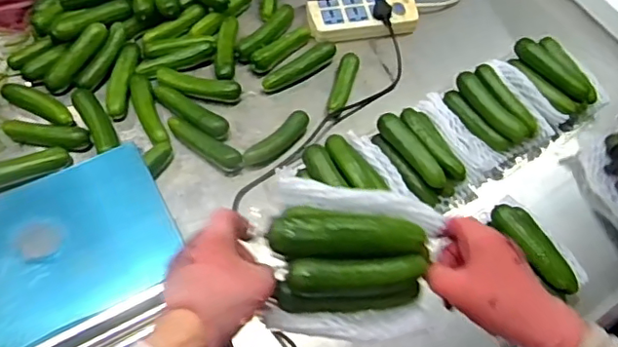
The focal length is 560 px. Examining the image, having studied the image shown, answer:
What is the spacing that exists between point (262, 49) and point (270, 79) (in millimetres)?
54

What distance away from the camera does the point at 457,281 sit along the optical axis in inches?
18.10

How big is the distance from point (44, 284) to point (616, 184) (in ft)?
2.415

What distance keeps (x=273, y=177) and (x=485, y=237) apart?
14.19 inches

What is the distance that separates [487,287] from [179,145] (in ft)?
1.717

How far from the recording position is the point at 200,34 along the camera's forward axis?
903mm

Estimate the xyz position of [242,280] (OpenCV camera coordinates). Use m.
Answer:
(-0.050, 0.081, 0.424)

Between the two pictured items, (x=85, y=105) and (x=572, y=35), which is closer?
(x=85, y=105)

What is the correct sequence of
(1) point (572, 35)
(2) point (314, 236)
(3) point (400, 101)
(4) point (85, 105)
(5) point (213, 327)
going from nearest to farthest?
(5) point (213, 327)
(2) point (314, 236)
(4) point (85, 105)
(3) point (400, 101)
(1) point (572, 35)

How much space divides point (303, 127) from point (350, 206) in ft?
1.140

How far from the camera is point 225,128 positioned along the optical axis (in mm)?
813

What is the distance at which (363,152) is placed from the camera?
0.783 m

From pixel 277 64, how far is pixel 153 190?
1.195 ft

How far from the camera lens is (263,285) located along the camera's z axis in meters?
0.427

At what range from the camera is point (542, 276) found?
673 mm

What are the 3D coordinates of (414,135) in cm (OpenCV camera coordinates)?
(14.6, -5.2, 76.5)

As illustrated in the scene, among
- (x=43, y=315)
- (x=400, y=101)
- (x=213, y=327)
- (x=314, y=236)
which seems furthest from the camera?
(x=400, y=101)

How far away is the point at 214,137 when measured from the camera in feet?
2.655

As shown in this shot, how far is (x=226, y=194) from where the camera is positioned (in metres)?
0.798

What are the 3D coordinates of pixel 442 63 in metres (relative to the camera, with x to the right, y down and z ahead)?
(0.230, -0.190, 0.959)

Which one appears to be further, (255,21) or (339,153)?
(255,21)

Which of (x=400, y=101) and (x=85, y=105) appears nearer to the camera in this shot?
(x=85, y=105)

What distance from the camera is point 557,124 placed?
832mm
